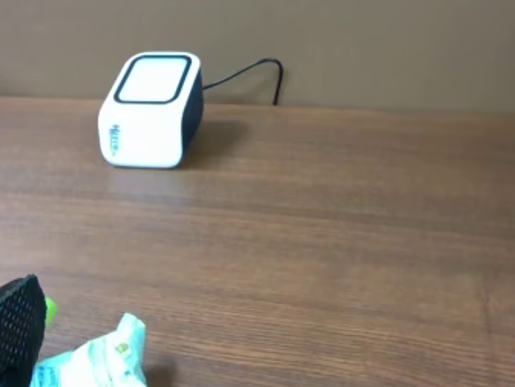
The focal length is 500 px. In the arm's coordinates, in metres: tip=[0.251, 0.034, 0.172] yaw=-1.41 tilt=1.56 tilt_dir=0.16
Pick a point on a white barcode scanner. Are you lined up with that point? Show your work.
White barcode scanner: at (150, 115)
Where the gripper would land if it went straight down: below the picture
Error right in the picture ≈ -0.137 m
Error up in the picture ≈ 0.376 m
Picture right, in the arm's axes = (cos(yaw), sin(yaw)) = (cos(-1.41), sin(-1.41)) = (0.160, -0.987)
Picture up, in the arm's axes = (-sin(yaw), cos(yaw)) = (0.987, 0.160)
Move = error right * picture right + error up * picture up = -0.137 * (0.160, -0.987) + 0.376 * (0.987, 0.160) = (0.349, 0.195) m
New position = tip + move = (0.251, 0.034) + (0.349, 0.195) = (0.600, 0.229) m
Distance to move = sqrt(0.349^2 + 0.195^2) = 0.400 m
Lined up (within 0.02 m)? 0.400 >= 0.02, so no
